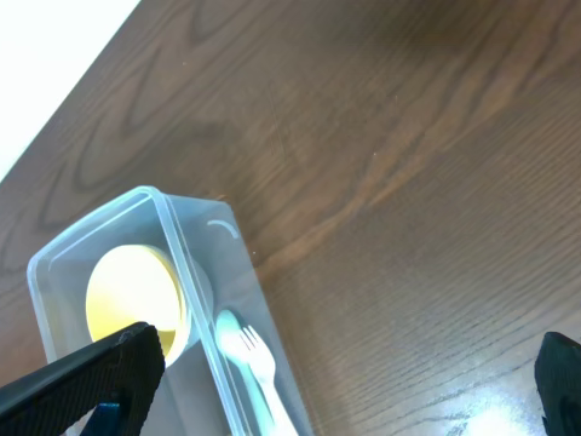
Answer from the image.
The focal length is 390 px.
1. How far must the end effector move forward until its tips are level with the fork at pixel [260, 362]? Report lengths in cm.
about 21.2 centimetres
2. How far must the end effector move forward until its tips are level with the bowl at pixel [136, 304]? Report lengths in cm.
about 22.1 centimetres
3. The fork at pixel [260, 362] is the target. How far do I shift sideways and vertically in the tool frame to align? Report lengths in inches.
left 3.2 inches, down 8.4 inches
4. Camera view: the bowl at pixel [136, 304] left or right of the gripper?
left
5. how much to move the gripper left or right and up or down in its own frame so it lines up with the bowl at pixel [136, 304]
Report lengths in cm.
left 19.3 centimetres, down 15.3 centimetres
